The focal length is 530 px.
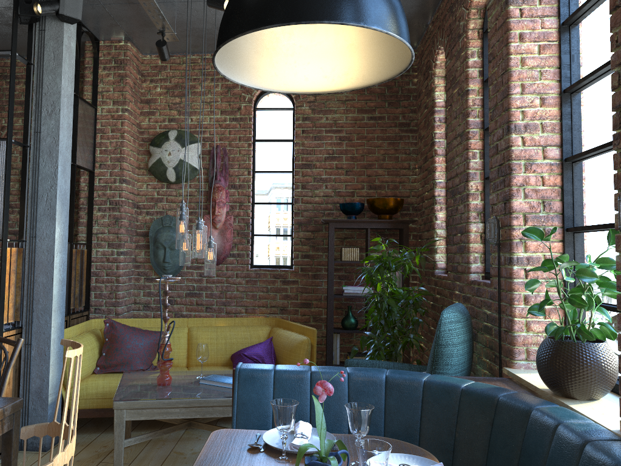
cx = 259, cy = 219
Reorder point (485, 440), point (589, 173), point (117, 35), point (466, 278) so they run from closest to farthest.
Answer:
point (485, 440) < point (589, 173) < point (466, 278) < point (117, 35)

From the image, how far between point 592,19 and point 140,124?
12.9ft

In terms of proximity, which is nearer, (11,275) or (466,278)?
(466,278)

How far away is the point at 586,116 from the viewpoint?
8.15ft

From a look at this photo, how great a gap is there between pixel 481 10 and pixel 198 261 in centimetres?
316

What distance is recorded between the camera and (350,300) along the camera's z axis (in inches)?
196

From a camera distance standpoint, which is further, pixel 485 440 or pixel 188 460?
pixel 188 460

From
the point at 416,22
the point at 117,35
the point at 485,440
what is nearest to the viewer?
the point at 485,440

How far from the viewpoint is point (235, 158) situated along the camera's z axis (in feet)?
16.9

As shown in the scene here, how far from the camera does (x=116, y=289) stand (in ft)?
15.8

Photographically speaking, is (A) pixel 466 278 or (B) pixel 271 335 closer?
(A) pixel 466 278

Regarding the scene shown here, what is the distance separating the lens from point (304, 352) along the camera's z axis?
4272 mm

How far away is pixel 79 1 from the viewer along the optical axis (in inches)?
146

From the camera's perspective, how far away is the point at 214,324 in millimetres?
4909

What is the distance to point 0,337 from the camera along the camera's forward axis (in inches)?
108

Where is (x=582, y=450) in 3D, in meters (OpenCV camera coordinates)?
(0.97, 0.69, 1.60)

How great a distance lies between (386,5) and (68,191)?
3166 mm

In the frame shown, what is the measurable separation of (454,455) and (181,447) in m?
2.15

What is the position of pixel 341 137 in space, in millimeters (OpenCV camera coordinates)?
(777, -777, 5078)

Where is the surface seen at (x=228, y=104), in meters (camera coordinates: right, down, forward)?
(-0.30, -1.12, 5.21)

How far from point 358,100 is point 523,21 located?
2.43m

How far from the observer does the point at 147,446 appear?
3746 mm

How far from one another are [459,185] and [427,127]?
115cm
